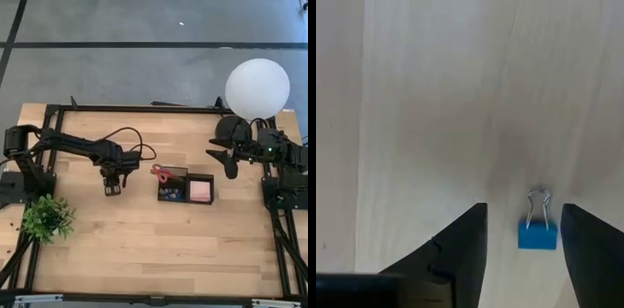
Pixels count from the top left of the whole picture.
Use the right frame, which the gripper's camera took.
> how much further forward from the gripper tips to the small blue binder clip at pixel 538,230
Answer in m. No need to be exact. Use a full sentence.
Counting only the direction the gripper points, the small blue binder clip at pixel 538,230 is ahead of the jaw tips by 0.01 m.
